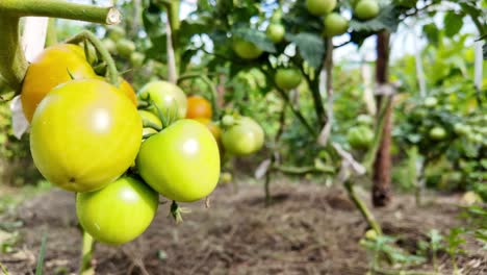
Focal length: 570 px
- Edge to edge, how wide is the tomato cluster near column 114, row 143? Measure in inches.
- Around 5.4 in
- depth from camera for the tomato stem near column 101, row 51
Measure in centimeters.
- Around 38.6 cm
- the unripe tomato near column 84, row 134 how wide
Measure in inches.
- Around 2.7 in
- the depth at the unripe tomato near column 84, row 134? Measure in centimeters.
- Around 33.7 cm
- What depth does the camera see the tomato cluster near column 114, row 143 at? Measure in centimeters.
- Around 34.5 cm
